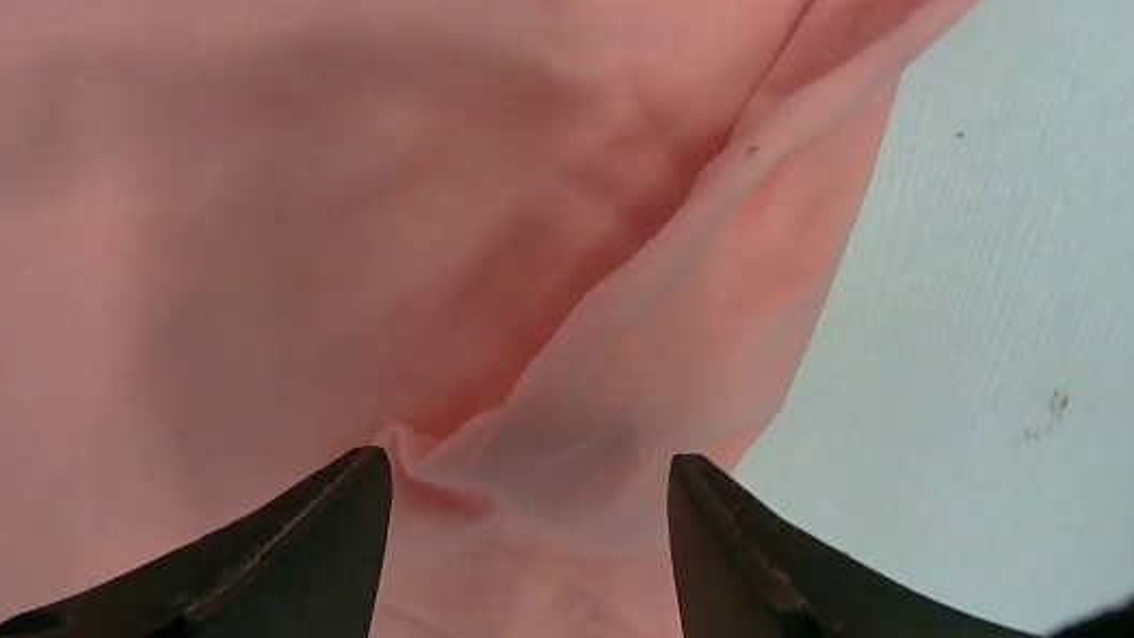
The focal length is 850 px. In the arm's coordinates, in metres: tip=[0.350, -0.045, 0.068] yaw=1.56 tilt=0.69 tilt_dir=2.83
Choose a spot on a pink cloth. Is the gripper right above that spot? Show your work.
Pink cloth: pixel (293, 154)
Going straight down, the gripper lands at: (509, 438)
Offset right in the image ≈ -0.039 m
Offset up in the image ≈ 0.056 m
Image right, in the arm's axes = (cos(yaw), sin(yaw)) = (cos(1.56), sin(1.56)) = (0.011, 1.000)
Image up, in the arm's axes = (-sin(yaw), cos(yaw)) = (-1.000, 0.011)
Move = offset right × image right + offset up × image up = -0.039 × (0.011, 1.000) + 0.056 × (-1.000, 0.011) = (-0.056, -0.038) m
Target = tip + move = (0.350, -0.045) + (-0.056, -0.038) = (0.294, -0.083) m
Length of the move = √((-0.056)² + (-0.038)²) = 0.068 m
Lined up (within 0.02 m)? 0.068 ≥ 0.02, so no
